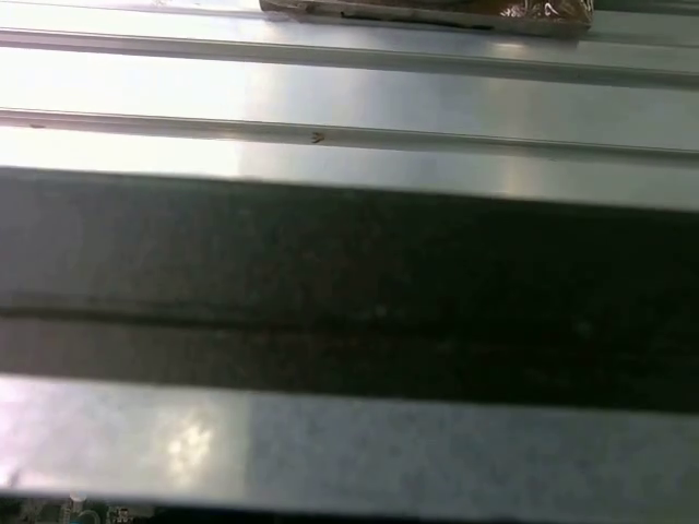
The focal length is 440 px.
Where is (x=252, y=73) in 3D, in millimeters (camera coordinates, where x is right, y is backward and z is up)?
(-45, -208, 93)

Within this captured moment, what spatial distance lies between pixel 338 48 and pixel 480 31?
0.071 m

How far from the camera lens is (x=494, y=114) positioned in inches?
8.28

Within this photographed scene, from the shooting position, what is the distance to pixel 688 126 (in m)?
0.212

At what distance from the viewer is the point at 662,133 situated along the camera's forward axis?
21.1 cm

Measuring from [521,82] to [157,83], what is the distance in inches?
6.97

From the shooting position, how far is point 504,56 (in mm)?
211

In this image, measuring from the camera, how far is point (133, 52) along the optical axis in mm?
209

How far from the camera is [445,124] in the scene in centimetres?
20.9

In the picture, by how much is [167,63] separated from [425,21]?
0.126 meters

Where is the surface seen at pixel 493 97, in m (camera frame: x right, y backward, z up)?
(0.072, -0.211, 0.083)

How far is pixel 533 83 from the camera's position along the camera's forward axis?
21.2cm

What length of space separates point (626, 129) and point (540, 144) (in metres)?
0.044

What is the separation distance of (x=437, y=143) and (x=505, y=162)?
0.034 m

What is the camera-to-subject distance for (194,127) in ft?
0.685

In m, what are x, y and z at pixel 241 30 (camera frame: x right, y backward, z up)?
(-0.051, -0.209, 0.115)

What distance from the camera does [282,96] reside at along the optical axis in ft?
0.684

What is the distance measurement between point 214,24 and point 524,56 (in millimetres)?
153
